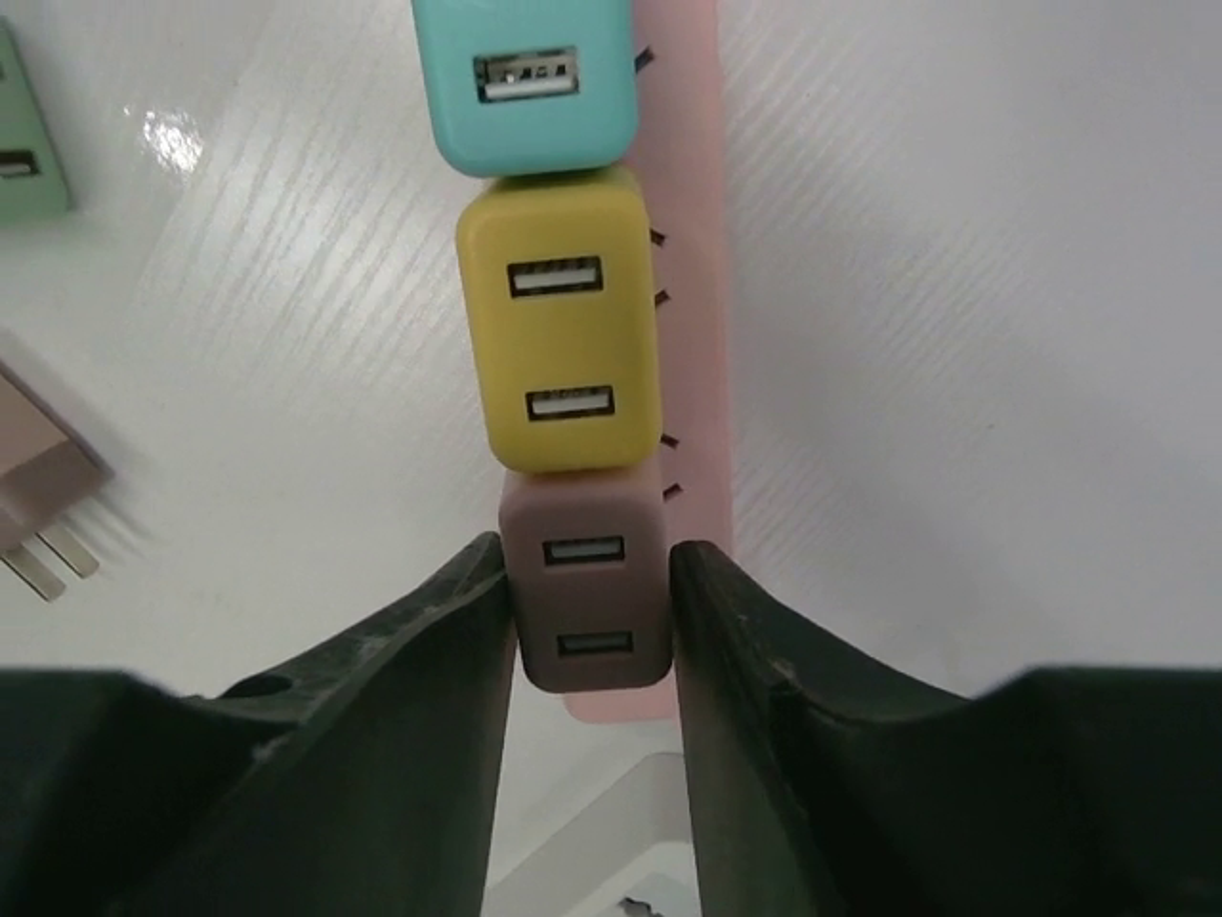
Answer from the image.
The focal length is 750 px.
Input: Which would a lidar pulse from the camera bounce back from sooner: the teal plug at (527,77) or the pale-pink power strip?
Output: The teal plug
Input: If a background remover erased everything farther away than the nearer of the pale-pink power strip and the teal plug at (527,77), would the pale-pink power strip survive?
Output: No
